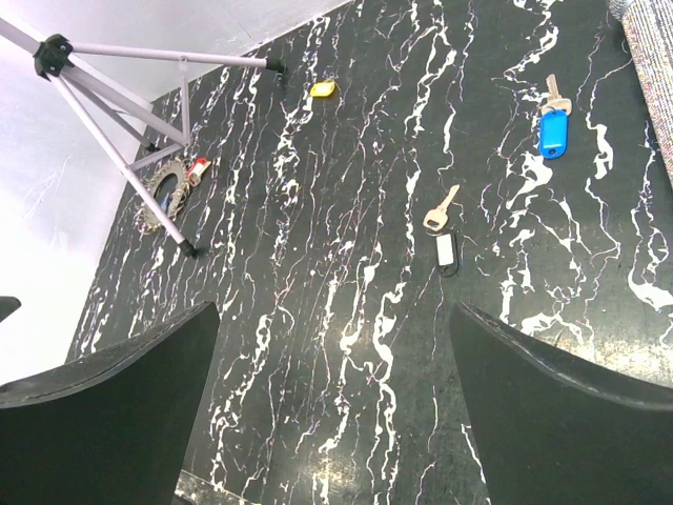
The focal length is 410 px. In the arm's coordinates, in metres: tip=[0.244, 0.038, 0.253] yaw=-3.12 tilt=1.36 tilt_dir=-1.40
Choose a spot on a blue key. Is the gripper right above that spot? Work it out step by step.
Blue key: pixel (552, 132)
Spot straight below the gripper: (510, 389)
Gap right in the image ≈ 0.079 m
Gap up in the image ≈ 0.217 m
Image right, in the arm's axes = (cos(yaw), sin(yaw)) = (cos(-3.12), sin(-3.12)) = (-1.000, -0.022)
Image up, in the arm's axes = (-sin(yaw), cos(yaw)) = (0.022, -1.000)
Move = gap right · image right + gap up · image up = 0.079 · (-1.000, -0.022) + 0.217 · (0.022, -1.000) = (-0.074, -0.219) m
New position = tip + move = (0.244, 0.038) + (-0.074, -0.219) = (0.170, -0.181) m
Length of the move = √((-0.074)² + (-0.219)²) = 0.231 m
Lined up (within 0.02 m)? 0.231 ≥ 0.02, so no
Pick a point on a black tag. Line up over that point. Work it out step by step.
Black tag: pixel (447, 253)
Spot straight below the gripper: (510, 389)
Gap right in the image ≈ -0.034 m
Gap up in the image ≈ 0.128 m
Image right, in the arm's axes = (cos(yaw), sin(yaw)) = (cos(-3.12), sin(-3.12)) = (-1.000, -0.022)
Image up, in the arm's axes = (-sin(yaw), cos(yaw)) = (0.022, -1.000)
Move = gap right · image right + gap up · image up = -0.034 · (-1.000, -0.022) + 0.128 · (0.022, -1.000) = (0.037, -0.127) m
New position = tip + move = (0.244, 0.038) + (0.037, -0.127) = (0.281, -0.089) m
Length of the move = √(0.037² + (-0.127)²) = 0.132 m
Lined up before moving (within 0.02 m)? 0.132 ≥ 0.02, so no
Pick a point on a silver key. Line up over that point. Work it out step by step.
Silver key: pixel (442, 207)
Spot straight below the gripper: (510, 389)
Gap right in the image ≈ -0.034 m
Gap up in the image ≈ 0.179 m
Image right, in the arm's axes = (cos(yaw), sin(yaw)) = (cos(-3.12), sin(-3.12)) = (-1.000, -0.022)
Image up, in the arm's axes = (-sin(yaw), cos(yaw)) = (0.022, -1.000)
Move = gap right · image right + gap up · image up = -0.034 · (-1.000, -0.022) + 0.179 · (0.022, -1.000) = (0.038, -0.178) m
New position = tip + move = (0.244, 0.038) + (0.038, -0.178) = (0.282, -0.140) m
Length of the move = √(0.038² + (-0.178)²) = 0.182 m
Lined up before moving (within 0.02 m)? 0.182 ≥ 0.02, so no
